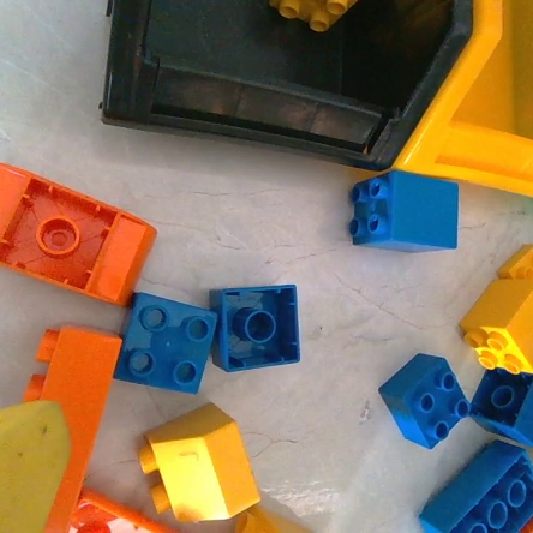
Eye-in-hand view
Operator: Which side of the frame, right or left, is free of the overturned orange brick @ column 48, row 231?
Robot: Right
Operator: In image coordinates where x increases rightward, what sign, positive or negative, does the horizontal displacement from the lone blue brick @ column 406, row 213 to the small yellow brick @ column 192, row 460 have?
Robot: Negative
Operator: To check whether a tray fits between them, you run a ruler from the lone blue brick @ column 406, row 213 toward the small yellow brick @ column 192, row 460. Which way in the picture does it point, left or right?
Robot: Left
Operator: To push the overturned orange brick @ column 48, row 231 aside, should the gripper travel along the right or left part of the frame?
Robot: Left
